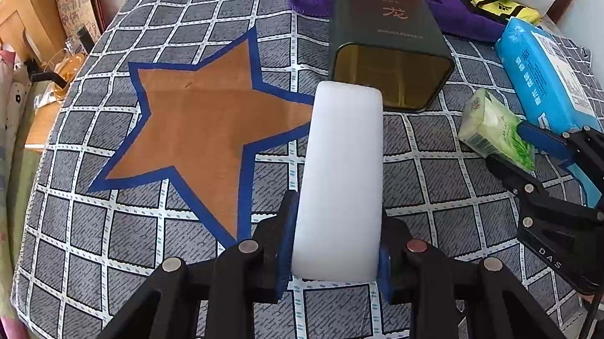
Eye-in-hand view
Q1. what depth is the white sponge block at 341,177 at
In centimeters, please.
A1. 9.1 centimeters

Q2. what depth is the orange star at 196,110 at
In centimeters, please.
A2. 16.9 centimeters

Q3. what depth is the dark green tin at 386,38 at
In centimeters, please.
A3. 14.5 centimeters

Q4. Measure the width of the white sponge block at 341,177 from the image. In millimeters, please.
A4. 29 millimeters

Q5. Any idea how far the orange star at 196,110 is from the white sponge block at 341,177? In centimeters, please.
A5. 13.2 centimeters

